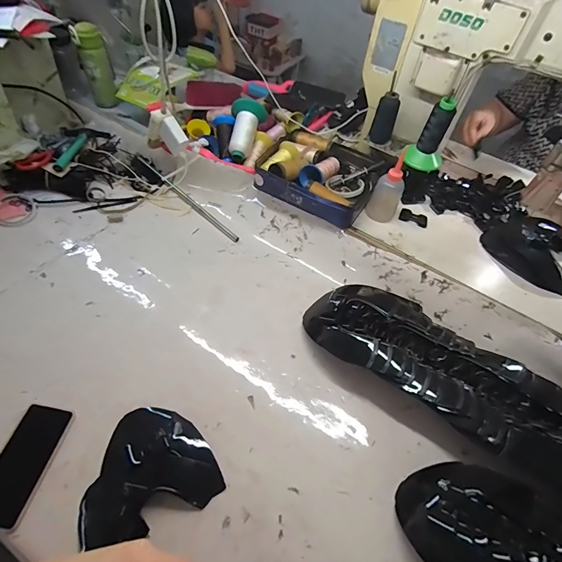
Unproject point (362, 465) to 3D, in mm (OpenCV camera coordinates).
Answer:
(132, 298, 574)

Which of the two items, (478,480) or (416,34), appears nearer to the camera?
(478,480)

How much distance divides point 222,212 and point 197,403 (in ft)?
1.597

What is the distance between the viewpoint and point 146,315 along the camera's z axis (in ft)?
2.319

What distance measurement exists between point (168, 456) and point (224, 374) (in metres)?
0.160

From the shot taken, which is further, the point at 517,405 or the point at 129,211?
the point at 129,211

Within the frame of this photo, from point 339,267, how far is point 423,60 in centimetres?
45.2

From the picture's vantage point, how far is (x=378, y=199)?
30.60 inches

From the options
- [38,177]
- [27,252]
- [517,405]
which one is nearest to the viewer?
[517,405]

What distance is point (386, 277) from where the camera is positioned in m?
0.769

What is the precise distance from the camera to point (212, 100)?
106.5 cm

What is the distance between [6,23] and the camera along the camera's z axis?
833mm

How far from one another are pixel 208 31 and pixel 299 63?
663mm

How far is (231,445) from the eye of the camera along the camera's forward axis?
0.574 m

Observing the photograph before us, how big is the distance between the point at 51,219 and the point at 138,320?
1.189 feet

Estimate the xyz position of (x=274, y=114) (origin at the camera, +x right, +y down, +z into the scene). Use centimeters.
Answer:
(-1.9, -49.2, 104.9)

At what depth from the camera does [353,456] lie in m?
0.581

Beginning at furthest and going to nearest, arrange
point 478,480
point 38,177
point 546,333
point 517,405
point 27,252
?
point 38,177, point 27,252, point 546,333, point 517,405, point 478,480

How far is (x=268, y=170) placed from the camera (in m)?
0.799

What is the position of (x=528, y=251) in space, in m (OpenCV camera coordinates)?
(0.537, -0.065, 0.773)

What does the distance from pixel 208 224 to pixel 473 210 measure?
0.631m

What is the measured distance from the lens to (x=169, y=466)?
0.519 meters
